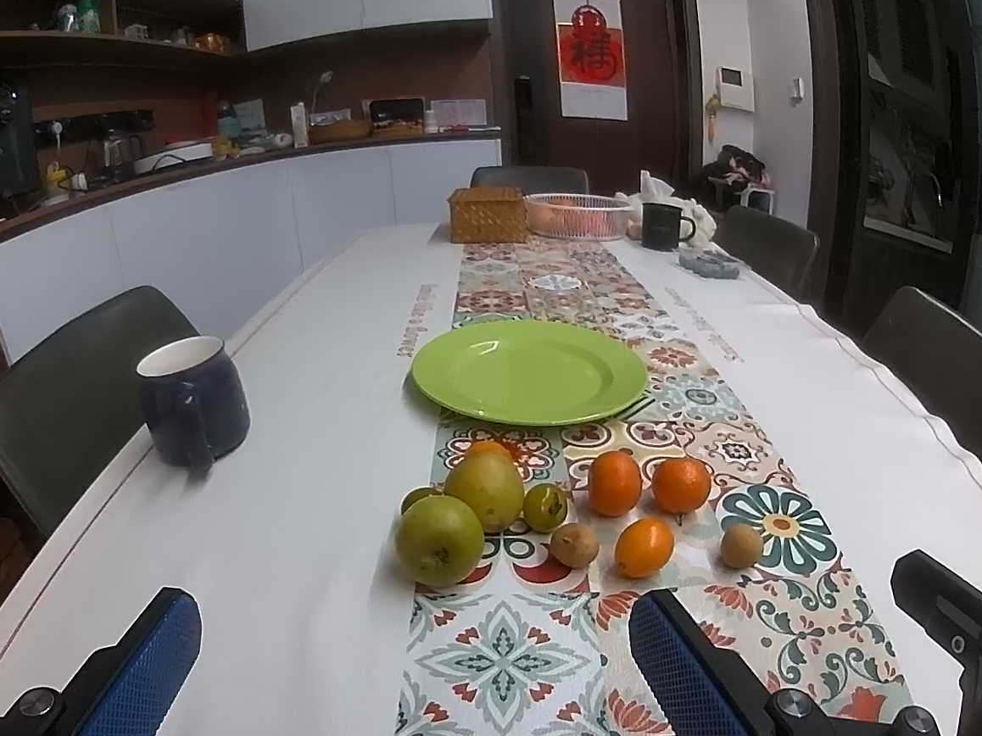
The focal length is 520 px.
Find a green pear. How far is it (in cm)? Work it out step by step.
Location: (439, 541)
Opposite edges: (439, 494), (439, 588)
Apparent span = 588 - 494 = 94 px
True span: about 5.1 cm
Depth = focal length * true span / apparent span = 520 * 5.1 / 94 = 28.2 cm
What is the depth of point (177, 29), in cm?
151.7
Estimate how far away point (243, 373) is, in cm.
56.3
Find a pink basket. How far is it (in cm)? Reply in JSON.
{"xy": [577, 214], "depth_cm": 99.7}
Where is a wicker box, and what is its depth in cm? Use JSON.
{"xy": [488, 214], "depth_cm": 99.2}
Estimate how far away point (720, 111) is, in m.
1.754
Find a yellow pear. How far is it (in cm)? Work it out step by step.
Location: (486, 490)
Opposite edges: (462, 457), (520, 513)
Apparent span = sqrt((520 - 462)^2 + (513 - 457)^2) = 81 px
True span: about 4.8 cm
Depth = focal length * true span / apparent span = 520 * 4.8 / 81 = 30.8 cm
